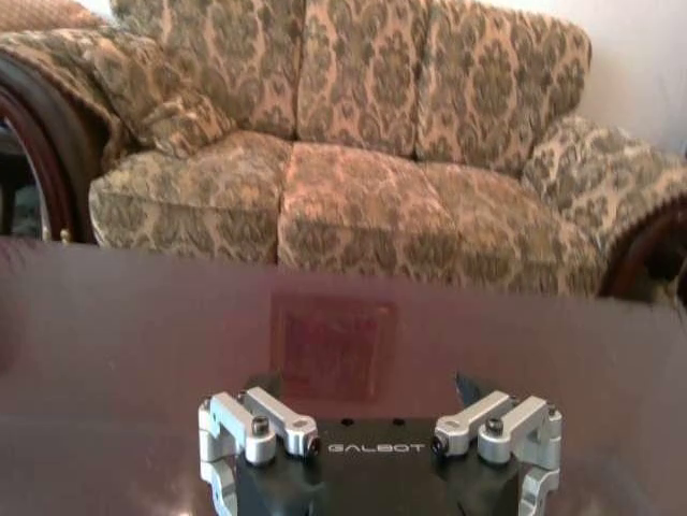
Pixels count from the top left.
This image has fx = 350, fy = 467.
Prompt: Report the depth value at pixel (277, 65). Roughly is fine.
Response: Around 1.46m.

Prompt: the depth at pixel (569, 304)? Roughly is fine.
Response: Around 0.76m.

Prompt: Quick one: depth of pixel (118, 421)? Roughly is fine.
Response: Around 0.41m.

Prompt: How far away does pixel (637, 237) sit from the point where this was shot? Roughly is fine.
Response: Around 1.15m.

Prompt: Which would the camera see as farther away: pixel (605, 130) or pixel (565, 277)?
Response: Pixel (605, 130).

